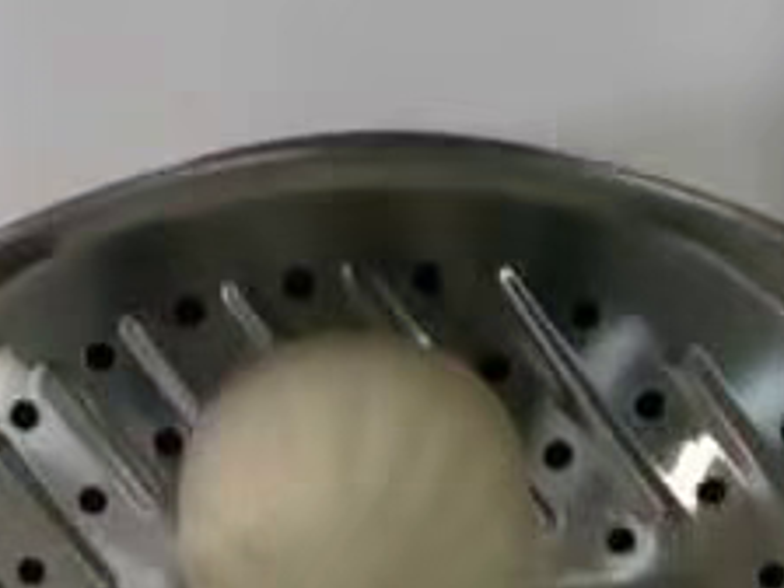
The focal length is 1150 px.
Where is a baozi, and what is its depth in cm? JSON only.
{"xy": [358, 523], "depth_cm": 21.8}
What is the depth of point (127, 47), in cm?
38.8
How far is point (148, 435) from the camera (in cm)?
26.4
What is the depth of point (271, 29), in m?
0.385
